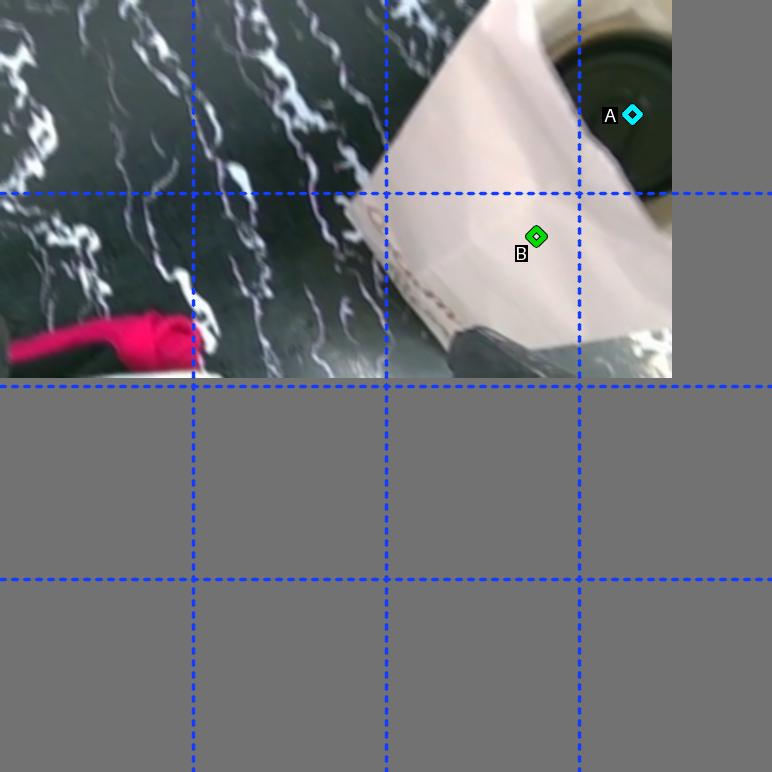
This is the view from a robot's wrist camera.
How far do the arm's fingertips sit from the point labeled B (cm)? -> 16.1
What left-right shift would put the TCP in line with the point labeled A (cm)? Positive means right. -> +19.3
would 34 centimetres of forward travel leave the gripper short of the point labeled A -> Nope.
